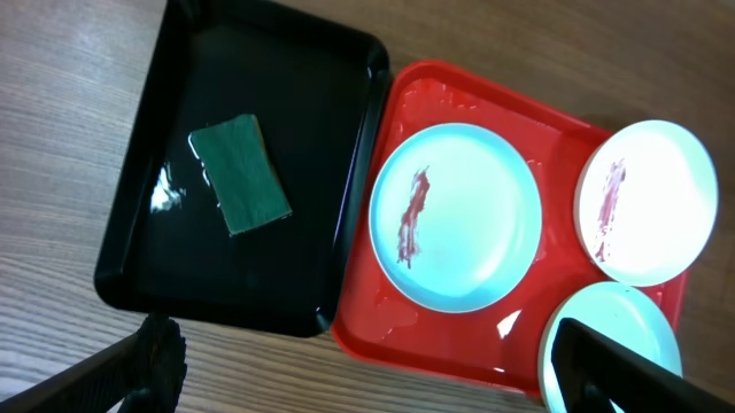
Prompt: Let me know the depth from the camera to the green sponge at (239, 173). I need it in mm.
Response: 309 mm

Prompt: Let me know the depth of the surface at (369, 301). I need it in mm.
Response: 363 mm

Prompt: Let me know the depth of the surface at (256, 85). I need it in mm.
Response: 342 mm

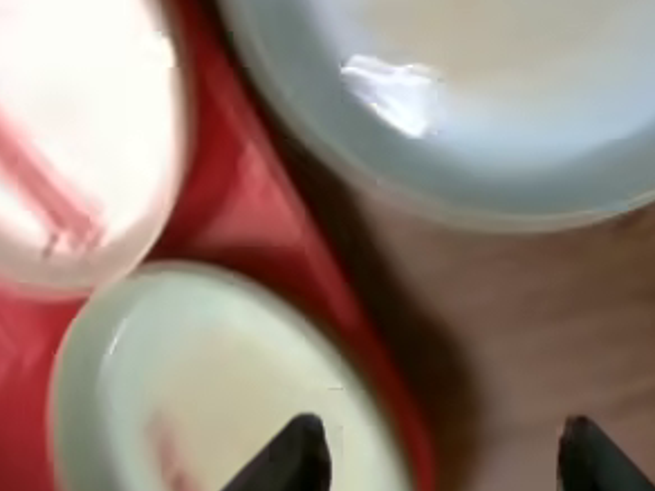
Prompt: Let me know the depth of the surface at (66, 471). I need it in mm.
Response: 356 mm

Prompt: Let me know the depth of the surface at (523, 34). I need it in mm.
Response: 203 mm

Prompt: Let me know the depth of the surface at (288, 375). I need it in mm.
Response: 296 mm

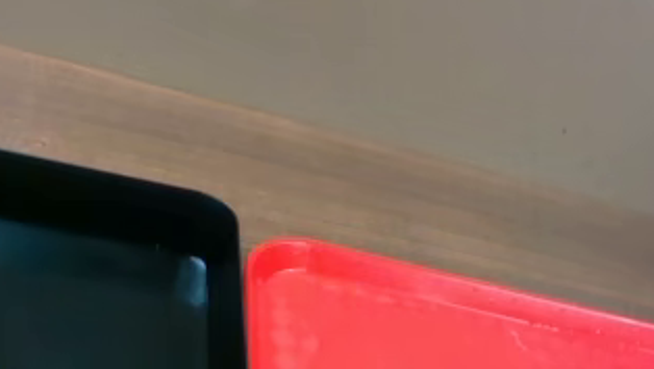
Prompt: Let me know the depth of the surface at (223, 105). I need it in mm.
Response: 606 mm

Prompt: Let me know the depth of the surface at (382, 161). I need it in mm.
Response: 619 mm

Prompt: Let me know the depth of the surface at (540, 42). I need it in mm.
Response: 626 mm

